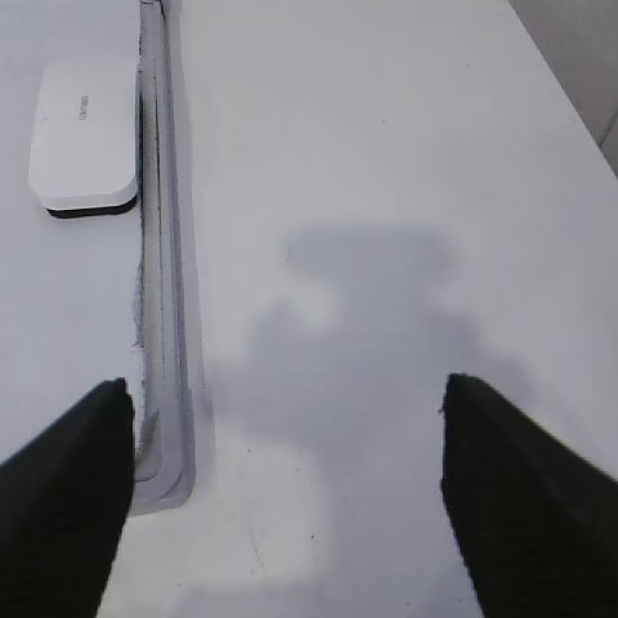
> If I wanted my jaws lined up with the white eraser, how far would I slide sideways?
11.6 cm left
> What's the approach-axis offset to the white eraser from the fingertips?
About 28.9 cm
